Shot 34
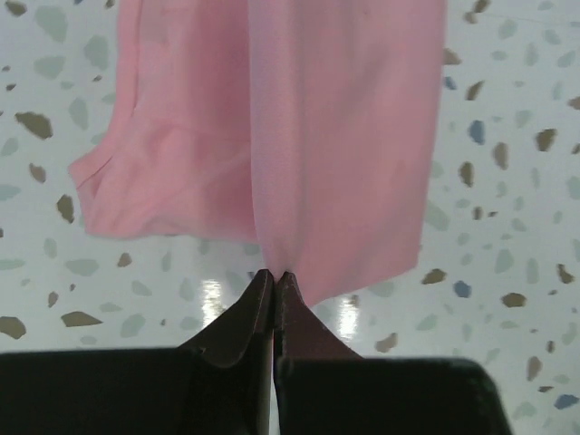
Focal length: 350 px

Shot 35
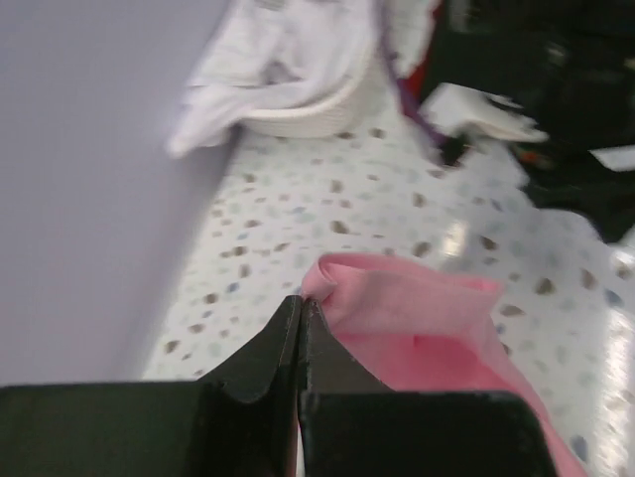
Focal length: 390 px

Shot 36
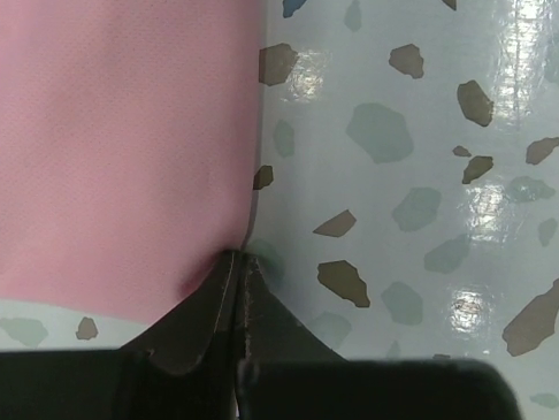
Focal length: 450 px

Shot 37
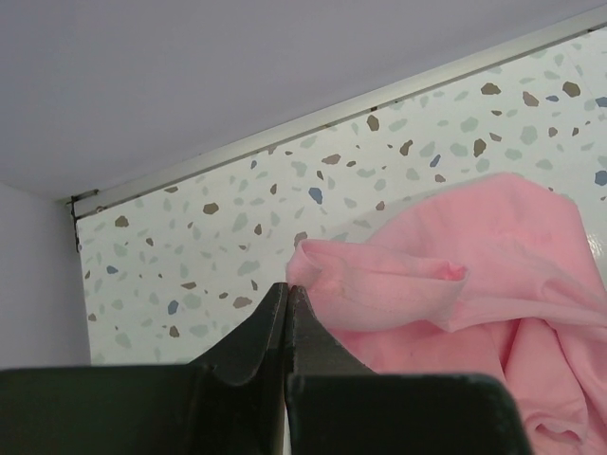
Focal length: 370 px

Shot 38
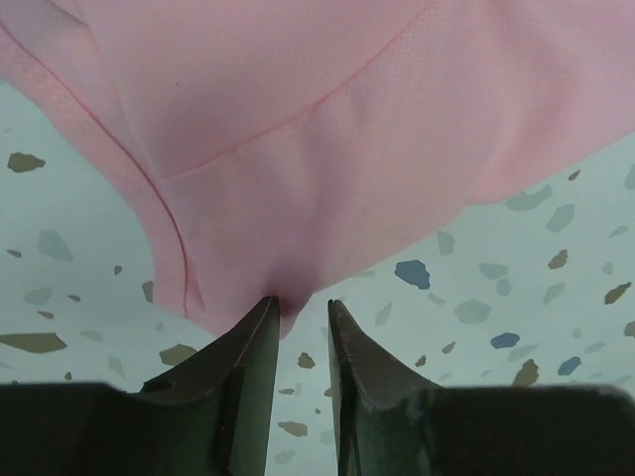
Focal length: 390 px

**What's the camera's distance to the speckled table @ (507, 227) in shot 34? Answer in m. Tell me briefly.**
About 0.28 metres.

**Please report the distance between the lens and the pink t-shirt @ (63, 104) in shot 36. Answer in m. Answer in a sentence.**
It's about 0.14 metres away.

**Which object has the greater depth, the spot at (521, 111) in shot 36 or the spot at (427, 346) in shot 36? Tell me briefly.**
Probably the spot at (427, 346) in shot 36.

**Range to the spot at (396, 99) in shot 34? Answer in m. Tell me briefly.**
0.25 metres, roughly.

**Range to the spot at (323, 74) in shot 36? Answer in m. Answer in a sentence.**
I'd estimate 0.13 metres.

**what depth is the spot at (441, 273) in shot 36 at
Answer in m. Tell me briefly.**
0.14 metres.

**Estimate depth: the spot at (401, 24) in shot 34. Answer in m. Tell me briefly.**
0.25 metres, roughly.

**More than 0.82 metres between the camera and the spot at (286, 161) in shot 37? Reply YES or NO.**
NO

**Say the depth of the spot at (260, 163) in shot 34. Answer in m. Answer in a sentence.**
It's 0.15 metres away.

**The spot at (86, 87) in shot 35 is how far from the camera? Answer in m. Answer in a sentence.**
The camera is 0.41 metres from the spot at (86, 87) in shot 35.

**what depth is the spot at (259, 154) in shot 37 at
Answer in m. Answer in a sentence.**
The camera is 0.43 metres from the spot at (259, 154) in shot 37.

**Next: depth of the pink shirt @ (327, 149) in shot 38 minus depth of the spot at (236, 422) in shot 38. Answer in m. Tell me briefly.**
Looks like 0.06 metres.

